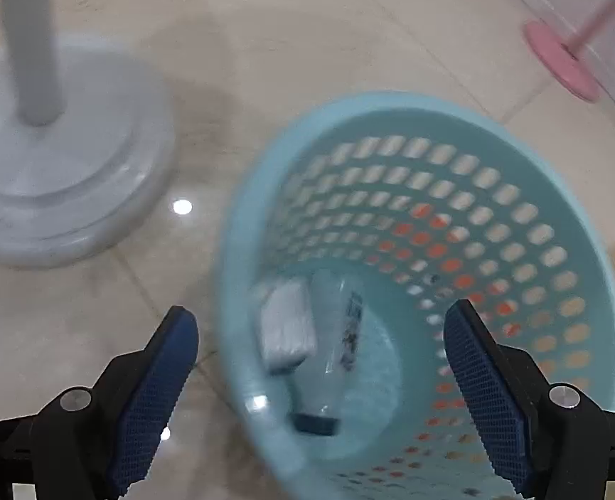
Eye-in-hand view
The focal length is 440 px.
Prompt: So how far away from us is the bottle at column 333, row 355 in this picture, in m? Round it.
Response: about 0.40 metres

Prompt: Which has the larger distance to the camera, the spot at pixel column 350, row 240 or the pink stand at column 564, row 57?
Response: the pink stand at column 564, row 57

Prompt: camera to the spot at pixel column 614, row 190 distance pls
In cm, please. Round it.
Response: about 100 centimetres

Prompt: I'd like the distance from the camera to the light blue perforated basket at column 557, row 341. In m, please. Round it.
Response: about 0.28 metres

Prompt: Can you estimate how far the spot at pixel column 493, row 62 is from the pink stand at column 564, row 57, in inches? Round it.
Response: about 18 inches

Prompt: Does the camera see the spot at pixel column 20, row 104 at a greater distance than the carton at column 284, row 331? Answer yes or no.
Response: yes

